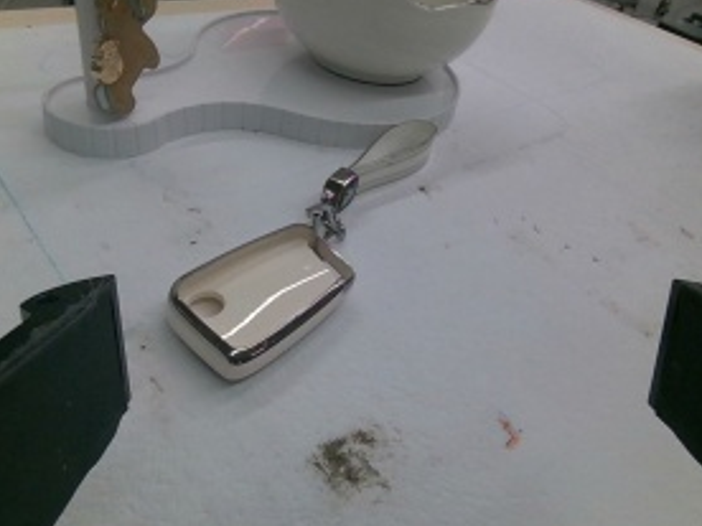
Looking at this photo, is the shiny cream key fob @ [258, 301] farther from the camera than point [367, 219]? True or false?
False
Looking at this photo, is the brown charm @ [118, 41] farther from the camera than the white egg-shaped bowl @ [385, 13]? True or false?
False
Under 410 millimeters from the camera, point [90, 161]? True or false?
True
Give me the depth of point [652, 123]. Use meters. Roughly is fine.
It's roughly 0.41 meters from the lens.
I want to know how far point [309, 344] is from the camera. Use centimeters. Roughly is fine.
Point [309, 344] sits about 20 centimeters away.
